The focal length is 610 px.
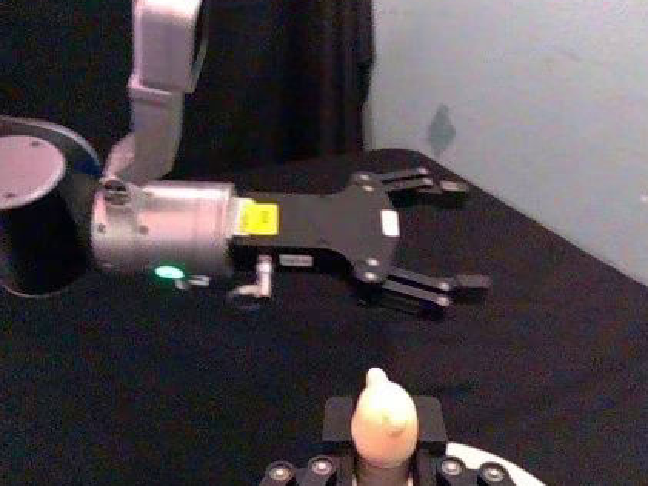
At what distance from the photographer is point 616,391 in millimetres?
409

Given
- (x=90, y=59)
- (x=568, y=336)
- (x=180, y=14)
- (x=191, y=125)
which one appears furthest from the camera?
(x=191, y=125)

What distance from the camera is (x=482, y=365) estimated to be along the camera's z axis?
1.449 ft

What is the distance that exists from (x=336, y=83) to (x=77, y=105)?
1.252ft

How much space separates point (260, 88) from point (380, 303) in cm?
68.6

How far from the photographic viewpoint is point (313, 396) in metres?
0.42

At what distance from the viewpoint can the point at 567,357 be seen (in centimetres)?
44.4

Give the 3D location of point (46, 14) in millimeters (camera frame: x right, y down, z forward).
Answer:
(-369, -305, 813)

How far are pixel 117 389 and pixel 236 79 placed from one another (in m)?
0.62

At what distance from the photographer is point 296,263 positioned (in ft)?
1.15

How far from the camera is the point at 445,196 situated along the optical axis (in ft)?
1.26

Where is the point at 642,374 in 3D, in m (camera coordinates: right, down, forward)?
(0.227, 0.094, 0.422)

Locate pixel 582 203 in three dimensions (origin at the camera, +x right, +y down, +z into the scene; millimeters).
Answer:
(257, -39, 587)

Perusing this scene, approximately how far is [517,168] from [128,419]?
48.0 cm

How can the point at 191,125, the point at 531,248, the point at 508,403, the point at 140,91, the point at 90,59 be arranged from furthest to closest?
the point at 191,125
the point at 90,59
the point at 531,248
the point at 508,403
the point at 140,91

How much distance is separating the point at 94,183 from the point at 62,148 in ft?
0.11

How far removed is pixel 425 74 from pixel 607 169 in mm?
329

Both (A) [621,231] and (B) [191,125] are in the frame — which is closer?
(A) [621,231]

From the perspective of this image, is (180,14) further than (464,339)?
No

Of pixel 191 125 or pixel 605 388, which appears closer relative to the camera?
pixel 605 388

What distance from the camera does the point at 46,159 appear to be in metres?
0.34

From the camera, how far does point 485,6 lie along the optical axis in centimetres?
65.9

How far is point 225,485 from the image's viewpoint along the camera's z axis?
35.1 cm
